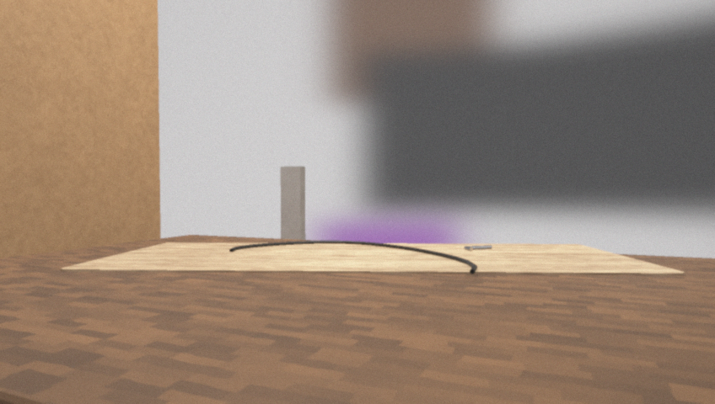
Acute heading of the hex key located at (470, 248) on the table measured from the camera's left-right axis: 14°
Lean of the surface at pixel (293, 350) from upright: 90°
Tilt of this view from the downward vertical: 89°
